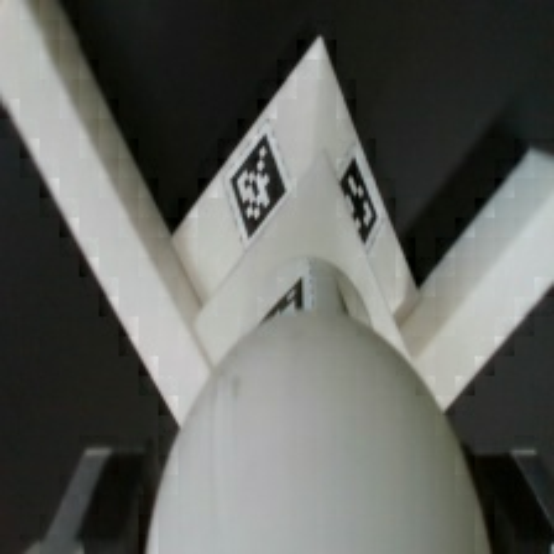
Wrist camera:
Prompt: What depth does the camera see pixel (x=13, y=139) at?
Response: 18.2 centimeters

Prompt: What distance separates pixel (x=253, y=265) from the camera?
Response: 13.1 centimeters

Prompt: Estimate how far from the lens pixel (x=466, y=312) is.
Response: 17.0 centimeters

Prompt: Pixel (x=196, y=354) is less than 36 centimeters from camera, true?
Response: yep

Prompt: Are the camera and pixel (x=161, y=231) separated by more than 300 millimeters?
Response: nope

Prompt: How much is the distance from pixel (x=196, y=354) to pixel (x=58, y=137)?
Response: 7.2 centimeters

